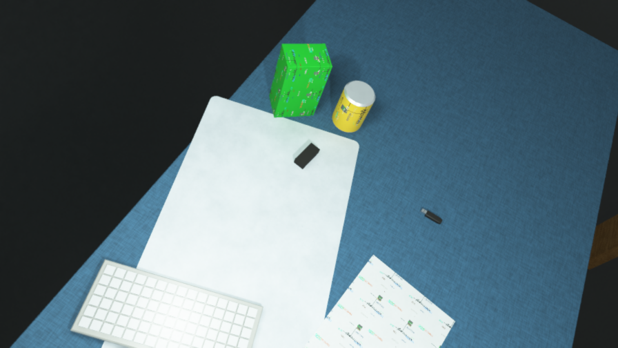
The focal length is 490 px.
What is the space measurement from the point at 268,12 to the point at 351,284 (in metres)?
1.976

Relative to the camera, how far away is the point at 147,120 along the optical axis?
2.102m

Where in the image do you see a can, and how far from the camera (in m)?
(353, 106), 1.079 m

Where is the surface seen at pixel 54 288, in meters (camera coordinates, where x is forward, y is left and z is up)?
(1.689, 0.886, -0.397)

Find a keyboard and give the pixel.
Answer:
(163, 313)

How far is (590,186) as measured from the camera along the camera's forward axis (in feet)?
4.121

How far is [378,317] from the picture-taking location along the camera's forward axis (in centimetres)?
95.5

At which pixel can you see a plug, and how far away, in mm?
(432, 216), 1089 mm

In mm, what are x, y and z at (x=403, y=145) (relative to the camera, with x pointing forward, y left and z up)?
(1185, -231, 70)

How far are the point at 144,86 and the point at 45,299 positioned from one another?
3.234 feet

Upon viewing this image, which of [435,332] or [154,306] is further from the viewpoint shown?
[435,332]

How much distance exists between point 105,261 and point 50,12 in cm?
186.5

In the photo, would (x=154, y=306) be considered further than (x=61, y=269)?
No

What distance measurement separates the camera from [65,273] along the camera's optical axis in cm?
172.1

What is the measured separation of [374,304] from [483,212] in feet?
1.216

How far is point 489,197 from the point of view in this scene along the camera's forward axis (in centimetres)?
116.5

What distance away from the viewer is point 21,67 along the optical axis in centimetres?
209.1

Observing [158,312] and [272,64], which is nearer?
[158,312]

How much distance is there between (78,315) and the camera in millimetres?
824

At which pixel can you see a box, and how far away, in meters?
(299,79), 1.032 meters

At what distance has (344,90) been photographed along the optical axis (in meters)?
1.085
